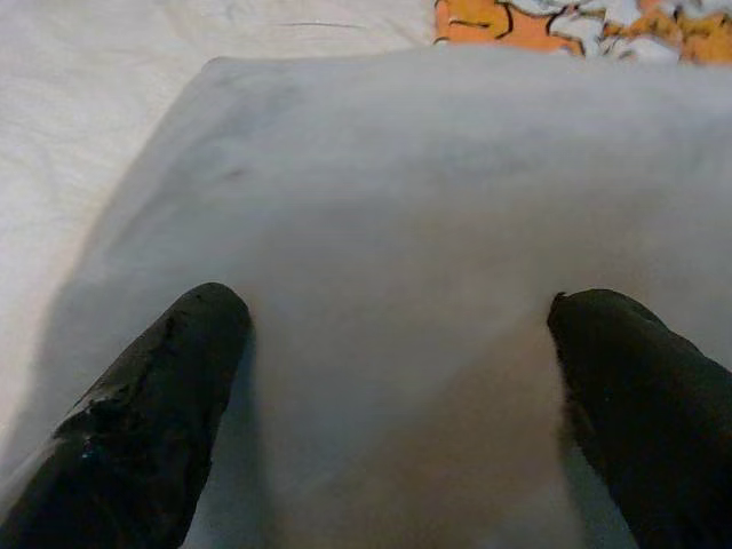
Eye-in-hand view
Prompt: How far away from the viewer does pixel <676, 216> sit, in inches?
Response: 4.5 in

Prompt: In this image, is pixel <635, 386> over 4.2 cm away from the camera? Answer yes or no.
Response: Yes

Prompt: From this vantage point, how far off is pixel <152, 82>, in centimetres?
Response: 42.0 cm

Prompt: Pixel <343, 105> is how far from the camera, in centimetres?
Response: 14.5 cm

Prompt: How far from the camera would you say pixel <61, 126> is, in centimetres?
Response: 36.8 cm

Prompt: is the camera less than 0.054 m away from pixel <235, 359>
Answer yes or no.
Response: No

